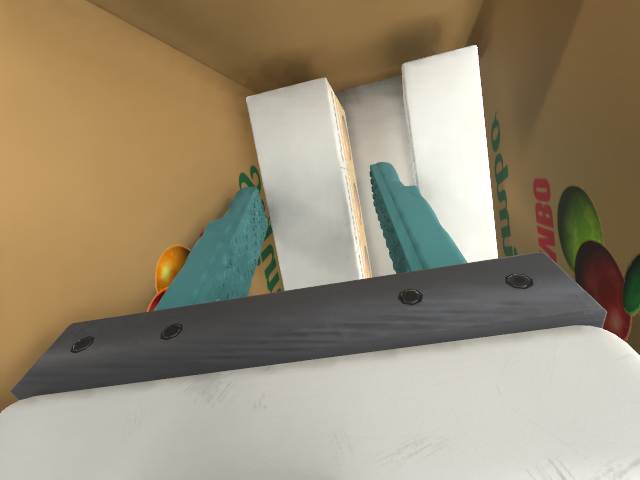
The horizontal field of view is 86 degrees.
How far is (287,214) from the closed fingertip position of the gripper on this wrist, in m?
0.020

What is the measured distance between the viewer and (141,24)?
0.426ft

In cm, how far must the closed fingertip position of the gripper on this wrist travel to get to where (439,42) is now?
12.0

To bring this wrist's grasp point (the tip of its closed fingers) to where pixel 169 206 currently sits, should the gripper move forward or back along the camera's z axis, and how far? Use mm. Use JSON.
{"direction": "back", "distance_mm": 47}

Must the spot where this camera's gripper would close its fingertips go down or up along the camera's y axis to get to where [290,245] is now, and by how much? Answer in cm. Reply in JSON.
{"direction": "down", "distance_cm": 2.6}

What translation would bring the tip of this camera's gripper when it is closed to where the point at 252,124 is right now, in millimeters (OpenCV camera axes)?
(-35, -39, 3)

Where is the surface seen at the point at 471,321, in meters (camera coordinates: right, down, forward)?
(0.026, 0.014, 0.060)

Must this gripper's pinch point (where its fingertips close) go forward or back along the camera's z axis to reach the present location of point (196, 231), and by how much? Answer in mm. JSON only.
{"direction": "back", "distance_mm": 33}

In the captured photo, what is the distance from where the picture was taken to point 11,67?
8.7 centimetres

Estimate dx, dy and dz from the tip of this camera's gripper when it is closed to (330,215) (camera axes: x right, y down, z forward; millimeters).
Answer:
(7, 10, 3)

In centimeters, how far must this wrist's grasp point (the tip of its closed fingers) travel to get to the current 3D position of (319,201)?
0.4

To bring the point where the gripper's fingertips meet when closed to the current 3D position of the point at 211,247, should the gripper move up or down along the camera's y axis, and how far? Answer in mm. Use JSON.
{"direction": "down", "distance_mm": 26}

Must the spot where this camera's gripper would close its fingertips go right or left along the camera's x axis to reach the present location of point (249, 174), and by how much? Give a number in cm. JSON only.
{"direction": "left", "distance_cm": 4.1}

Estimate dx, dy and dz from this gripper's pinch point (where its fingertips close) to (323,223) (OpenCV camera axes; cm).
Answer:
(0.4, 1.4, 0.5)

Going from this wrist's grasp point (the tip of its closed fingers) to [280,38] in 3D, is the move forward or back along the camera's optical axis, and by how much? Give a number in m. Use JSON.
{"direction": "back", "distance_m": 0.023}

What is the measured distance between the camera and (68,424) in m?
0.057

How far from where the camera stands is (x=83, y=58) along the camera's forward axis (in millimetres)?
107

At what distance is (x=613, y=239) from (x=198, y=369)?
0.098m

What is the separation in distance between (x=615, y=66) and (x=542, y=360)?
2.58 inches

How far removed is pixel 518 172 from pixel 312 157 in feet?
0.319
